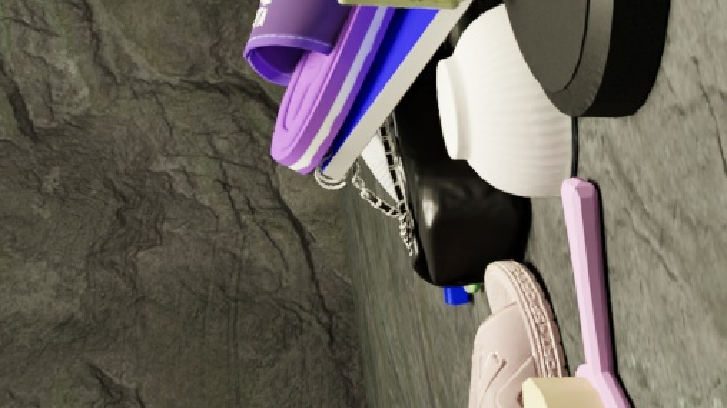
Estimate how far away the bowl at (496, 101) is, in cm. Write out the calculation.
Opposite edges: (463, 31), (559, 194)
True span ≈ 11.1 cm
Apparent span = √((559 − 463)² + (194 − 31)²) = 189 px
Focal length ≈ 1310 px
Depth = focal length × true span ÷ apparent span = 1310 × 11.1 ÷ 189 = 76.9 cm
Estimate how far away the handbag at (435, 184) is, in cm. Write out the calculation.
Opposite edges: (422, 72), (522, 260)
True span ≈ 15.2 cm
Apparent span = √((522 − 422)² + (260 − 72)²) = 213 px
Depth = focal length × true span ÷ apparent span = 1310 × 15.2 ÷ 213 = 93.5 cm
